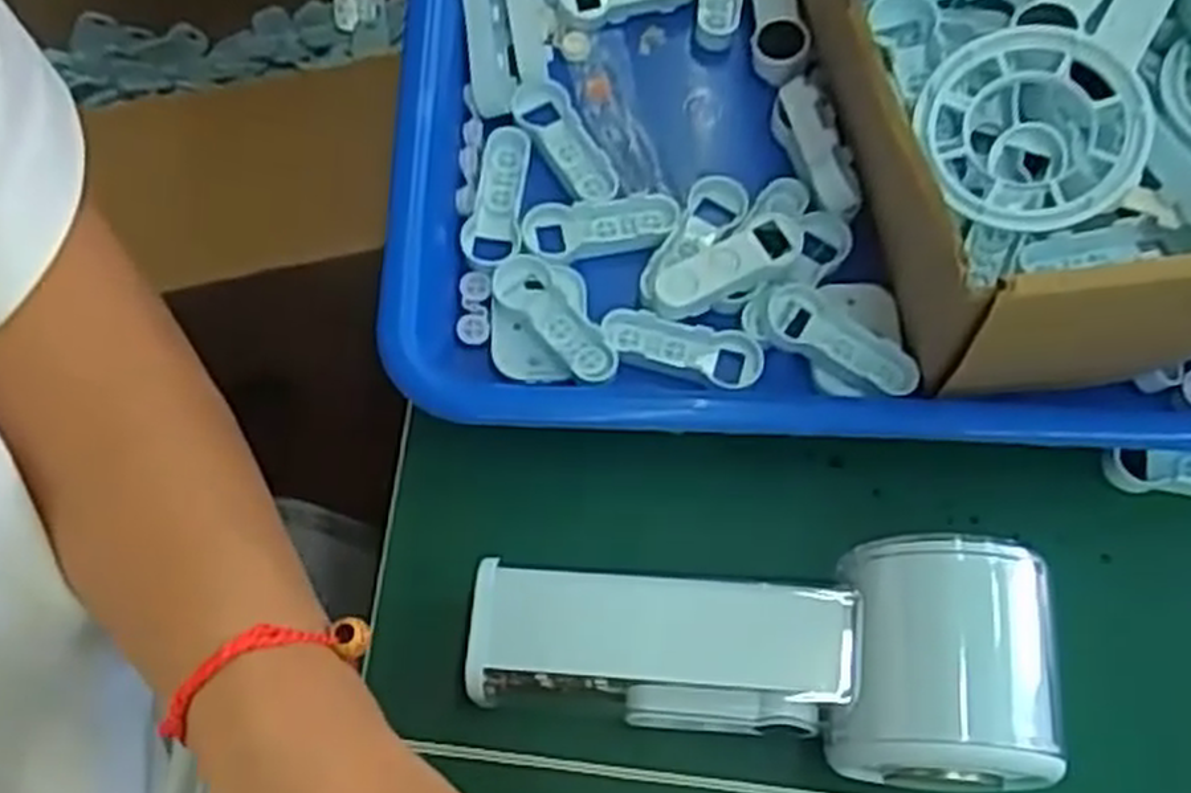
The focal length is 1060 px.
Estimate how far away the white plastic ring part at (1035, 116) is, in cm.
27.4
